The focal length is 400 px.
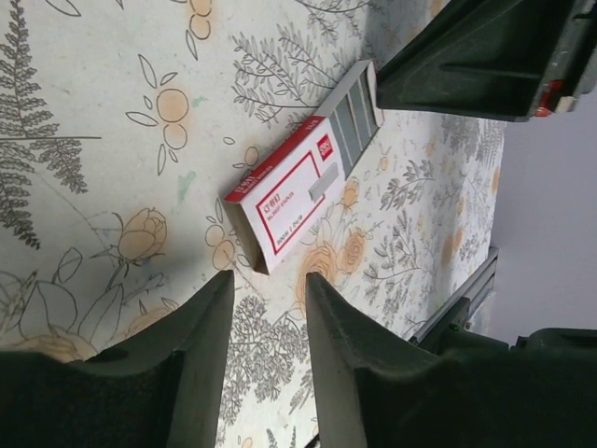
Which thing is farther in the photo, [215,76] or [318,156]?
[318,156]

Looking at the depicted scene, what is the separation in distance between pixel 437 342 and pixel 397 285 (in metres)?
0.13

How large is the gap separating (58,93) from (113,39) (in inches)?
0.91

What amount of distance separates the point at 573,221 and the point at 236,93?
65.0 cm

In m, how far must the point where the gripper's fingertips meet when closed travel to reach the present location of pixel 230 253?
0.02

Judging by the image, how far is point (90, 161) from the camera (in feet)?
0.36

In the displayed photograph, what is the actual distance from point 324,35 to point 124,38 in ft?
0.35

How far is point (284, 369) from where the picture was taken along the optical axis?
0.21 m

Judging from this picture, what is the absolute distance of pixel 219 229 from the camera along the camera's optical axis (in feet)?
0.51

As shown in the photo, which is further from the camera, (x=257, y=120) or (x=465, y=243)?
(x=465, y=243)

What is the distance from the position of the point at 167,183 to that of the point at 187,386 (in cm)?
7.8

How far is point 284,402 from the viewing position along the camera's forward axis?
0.712ft

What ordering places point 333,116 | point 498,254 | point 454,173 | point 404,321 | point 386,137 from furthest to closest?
point 498,254 > point 454,173 > point 404,321 > point 386,137 > point 333,116

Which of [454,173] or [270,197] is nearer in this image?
[270,197]

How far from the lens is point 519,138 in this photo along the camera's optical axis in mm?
647

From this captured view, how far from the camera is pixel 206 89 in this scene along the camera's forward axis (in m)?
0.14

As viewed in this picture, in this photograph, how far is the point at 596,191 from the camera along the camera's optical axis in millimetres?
603

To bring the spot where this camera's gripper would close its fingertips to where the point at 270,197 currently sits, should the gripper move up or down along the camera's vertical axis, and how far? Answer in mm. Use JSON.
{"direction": "up", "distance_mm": 31}

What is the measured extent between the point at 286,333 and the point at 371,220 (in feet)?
0.33

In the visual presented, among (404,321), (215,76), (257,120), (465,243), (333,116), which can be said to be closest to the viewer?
(215,76)

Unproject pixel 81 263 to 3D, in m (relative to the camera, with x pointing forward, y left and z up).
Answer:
(0.113, 0.063, -0.012)

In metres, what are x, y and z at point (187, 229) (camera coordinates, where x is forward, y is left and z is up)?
(0.143, 0.040, -0.002)

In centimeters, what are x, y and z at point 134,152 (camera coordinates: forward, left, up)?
(12.2, 5.1, 2.2)

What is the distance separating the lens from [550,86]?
0.700 ft

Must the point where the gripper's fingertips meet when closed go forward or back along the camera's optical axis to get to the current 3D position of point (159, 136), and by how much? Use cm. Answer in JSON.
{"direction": "back", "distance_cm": 2.1}

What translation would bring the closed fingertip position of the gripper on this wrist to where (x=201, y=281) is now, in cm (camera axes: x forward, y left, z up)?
(0.4, 2.7, -0.2)

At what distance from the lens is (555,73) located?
0.688ft
